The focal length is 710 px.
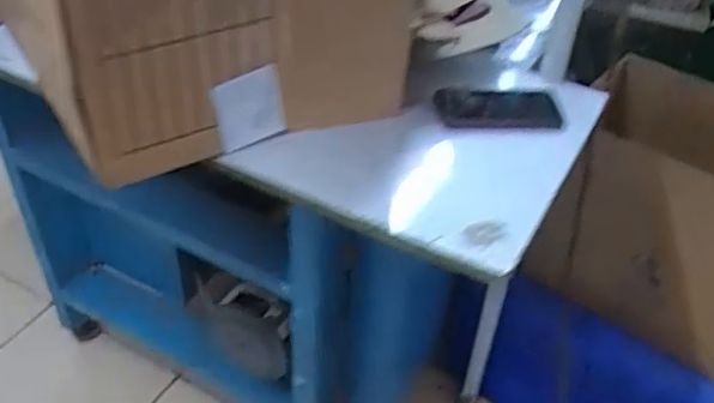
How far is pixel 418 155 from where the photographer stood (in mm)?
913

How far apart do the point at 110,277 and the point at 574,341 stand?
0.941 meters

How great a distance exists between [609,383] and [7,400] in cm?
122.5

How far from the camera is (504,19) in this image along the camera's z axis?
1.024m

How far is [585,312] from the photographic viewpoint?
1.242m

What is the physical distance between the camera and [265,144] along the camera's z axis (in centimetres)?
84.6

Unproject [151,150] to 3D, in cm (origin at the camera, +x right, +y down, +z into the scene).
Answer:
(-22.4, -5.5, 77.5)

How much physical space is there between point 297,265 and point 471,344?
531 mm

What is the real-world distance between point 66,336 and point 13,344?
0.121 metres

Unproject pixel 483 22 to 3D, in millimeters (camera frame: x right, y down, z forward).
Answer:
(179, -254, 1009)

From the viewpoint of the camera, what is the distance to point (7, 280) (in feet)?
5.705

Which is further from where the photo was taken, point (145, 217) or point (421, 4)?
point (145, 217)

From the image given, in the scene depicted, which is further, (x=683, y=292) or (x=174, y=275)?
(x=174, y=275)

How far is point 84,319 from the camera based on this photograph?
1.571 m

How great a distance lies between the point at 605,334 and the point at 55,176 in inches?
38.56

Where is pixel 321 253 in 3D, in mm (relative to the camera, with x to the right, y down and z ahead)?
(-50, 74, 1007)

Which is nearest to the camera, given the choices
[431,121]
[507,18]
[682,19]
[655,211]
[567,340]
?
[431,121]

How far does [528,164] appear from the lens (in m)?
0.889

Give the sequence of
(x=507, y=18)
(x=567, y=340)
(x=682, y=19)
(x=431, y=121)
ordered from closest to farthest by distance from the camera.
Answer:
(x=431, y=121) → (x=507, y=18) → (x=567, y=340) → (x=682, y=19)

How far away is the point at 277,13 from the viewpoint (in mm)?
750

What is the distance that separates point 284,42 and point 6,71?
0.422m

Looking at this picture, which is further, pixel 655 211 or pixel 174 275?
pixel 174 275

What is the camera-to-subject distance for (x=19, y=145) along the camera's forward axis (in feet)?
3.823
